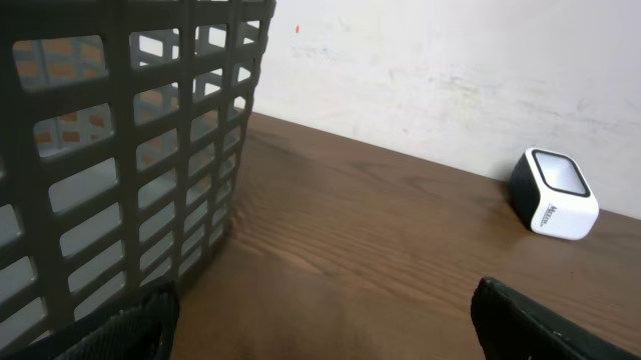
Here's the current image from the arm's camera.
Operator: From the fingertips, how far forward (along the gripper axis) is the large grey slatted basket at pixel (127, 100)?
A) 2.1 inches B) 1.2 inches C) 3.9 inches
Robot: A) 2.1 inches
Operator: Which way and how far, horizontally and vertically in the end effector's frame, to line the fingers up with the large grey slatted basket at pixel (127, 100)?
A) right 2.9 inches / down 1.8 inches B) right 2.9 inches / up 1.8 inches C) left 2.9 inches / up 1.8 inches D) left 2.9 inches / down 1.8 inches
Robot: C) left 2.9 inches / up 1.8 inches
